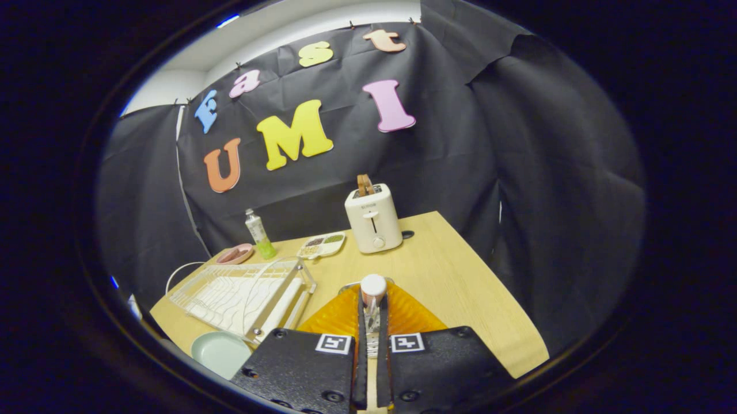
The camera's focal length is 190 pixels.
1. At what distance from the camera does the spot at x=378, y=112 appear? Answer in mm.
around 612 mm
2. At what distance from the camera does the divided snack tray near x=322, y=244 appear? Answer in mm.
around 566 mm
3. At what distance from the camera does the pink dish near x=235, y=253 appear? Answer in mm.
around 654 mm
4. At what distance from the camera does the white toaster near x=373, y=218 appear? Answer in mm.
around 416 mm
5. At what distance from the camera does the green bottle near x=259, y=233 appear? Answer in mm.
around 543 mm
